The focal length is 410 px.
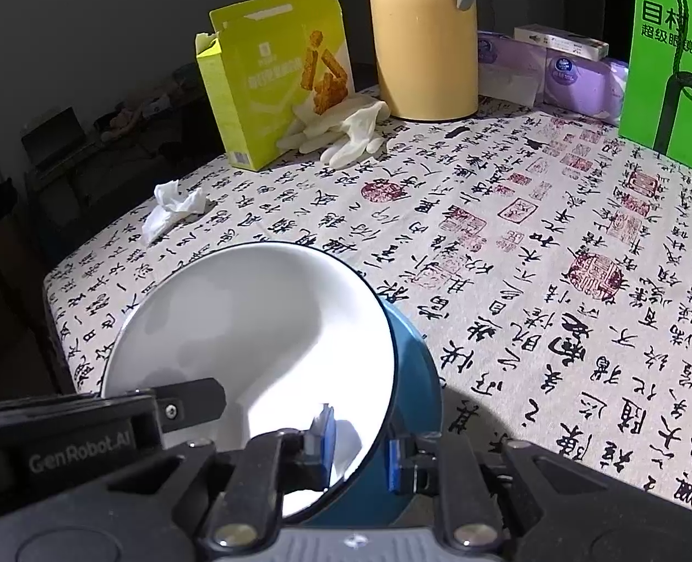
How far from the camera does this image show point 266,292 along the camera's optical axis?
167mm

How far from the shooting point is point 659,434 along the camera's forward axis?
18.2 centimetres

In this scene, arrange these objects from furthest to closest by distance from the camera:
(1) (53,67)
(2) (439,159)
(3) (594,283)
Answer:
1. (1) (53,67)
2. (2) (439,159)
3. (3) (594,283)

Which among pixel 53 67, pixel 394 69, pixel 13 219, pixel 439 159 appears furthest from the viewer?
pixel 53 67

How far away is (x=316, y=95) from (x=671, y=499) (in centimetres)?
55.2

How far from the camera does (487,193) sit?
0.38m

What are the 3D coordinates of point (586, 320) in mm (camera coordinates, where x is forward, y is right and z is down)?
(254, 170, 25)

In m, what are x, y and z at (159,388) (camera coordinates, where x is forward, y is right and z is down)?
(0.133, -0.067, 0.037)

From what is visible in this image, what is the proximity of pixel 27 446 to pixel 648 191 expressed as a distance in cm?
53.0

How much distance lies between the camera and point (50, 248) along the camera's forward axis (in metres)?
1.49

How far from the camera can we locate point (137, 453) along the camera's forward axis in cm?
10.1

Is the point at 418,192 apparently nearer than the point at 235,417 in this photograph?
No

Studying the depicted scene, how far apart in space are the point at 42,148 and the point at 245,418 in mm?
2187

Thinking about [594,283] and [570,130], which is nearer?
[594,283]

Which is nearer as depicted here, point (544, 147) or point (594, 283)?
point (594, 283)

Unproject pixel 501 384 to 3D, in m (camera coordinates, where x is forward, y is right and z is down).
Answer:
(0.230, 0.094, 0.062)

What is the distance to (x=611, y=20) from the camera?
8.255 ft

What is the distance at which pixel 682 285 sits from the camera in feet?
0.86

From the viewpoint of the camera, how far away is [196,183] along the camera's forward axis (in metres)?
0.48

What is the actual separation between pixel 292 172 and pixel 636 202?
383mm

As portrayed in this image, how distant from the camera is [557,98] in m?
0.54

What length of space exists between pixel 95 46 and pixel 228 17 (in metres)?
2.10

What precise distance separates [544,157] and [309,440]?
17.72 inches
